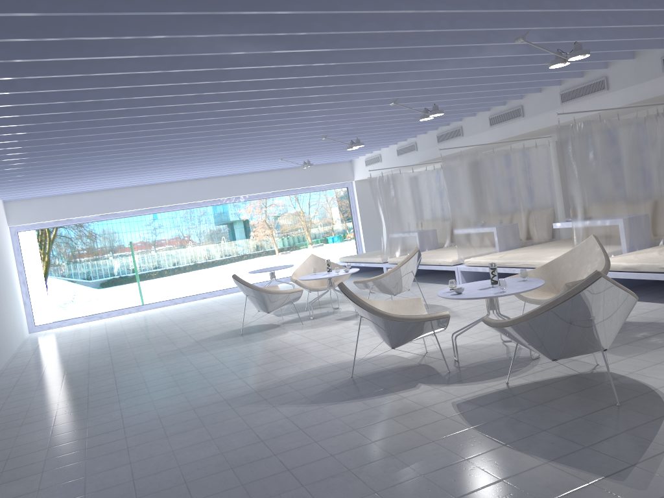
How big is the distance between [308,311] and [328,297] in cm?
110

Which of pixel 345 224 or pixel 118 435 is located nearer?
pixel 118 435

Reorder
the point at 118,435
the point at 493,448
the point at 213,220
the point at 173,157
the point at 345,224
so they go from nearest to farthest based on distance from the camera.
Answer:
the point at 493,448
the point at 118,435
the point at 173,157
the point at 213,220
the point at 345,224

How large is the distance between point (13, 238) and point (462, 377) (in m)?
9.43

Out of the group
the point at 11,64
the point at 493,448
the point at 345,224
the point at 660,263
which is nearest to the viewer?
the point at 493,448

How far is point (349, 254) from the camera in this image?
15.0 m

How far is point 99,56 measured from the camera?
351cm

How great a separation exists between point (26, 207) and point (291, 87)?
7.57m

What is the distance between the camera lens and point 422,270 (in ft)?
34.2

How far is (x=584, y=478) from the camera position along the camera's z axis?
2.47 m

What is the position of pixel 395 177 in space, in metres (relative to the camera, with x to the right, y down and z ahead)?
(1.13, -1.27, 10.27)

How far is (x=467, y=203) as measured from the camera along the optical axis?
8232mm

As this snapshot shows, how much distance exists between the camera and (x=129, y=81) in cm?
424

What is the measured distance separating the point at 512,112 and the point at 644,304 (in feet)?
11.8

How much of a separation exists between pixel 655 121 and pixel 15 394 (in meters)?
7.49

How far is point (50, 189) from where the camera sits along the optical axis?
31.8ft

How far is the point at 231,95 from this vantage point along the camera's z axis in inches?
206

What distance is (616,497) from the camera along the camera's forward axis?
2.29m

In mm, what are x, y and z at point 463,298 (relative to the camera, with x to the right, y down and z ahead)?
(967, 365, 4235)

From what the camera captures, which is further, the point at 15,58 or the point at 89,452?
the point at 89,452

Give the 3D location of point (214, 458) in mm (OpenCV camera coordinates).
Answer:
(-676, 1212, 3322)

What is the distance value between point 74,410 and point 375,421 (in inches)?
109

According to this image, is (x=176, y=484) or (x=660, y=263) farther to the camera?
(x=660, y=263)
